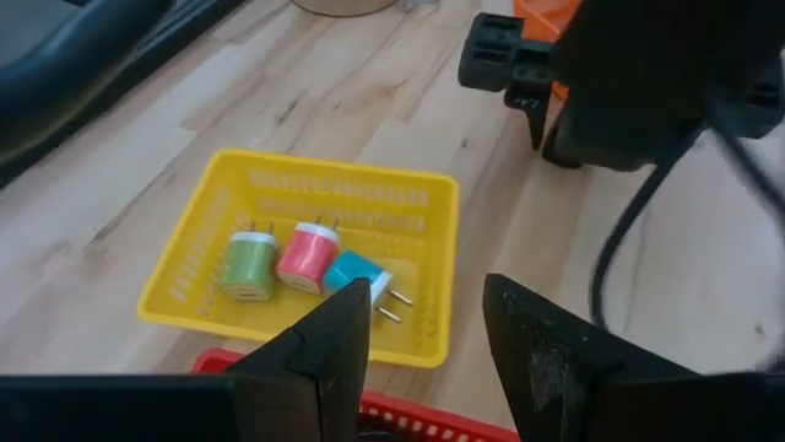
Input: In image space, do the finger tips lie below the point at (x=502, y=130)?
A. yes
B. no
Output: A.
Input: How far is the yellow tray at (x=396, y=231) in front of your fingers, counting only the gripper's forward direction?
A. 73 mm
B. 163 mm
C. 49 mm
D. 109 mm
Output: B.
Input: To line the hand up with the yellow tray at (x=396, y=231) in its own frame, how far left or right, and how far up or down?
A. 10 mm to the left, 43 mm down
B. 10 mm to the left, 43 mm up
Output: A.
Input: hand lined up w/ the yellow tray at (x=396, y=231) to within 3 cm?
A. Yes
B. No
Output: B.
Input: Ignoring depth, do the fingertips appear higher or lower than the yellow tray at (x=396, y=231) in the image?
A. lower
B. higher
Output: A.
